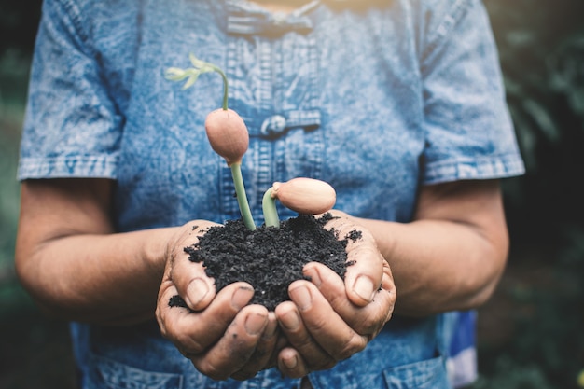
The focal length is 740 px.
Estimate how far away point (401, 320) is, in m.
0.610
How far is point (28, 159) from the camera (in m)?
0.589
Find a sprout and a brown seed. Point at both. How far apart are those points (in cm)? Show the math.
Sprout: at (222, 131), depth ≈ 46.9 cm
Brown seed: at (305, 195), depth ≈ 48.7 cm
Offset in the image plane ≈ 6.7 cm
Depth offset = 48.7 - 46.9 = 1.8 cm
Distance = √(offset in the image plane² + depth offset²) = √(6.7² + 1.8²) = 6.9 cm
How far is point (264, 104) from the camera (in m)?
0.587
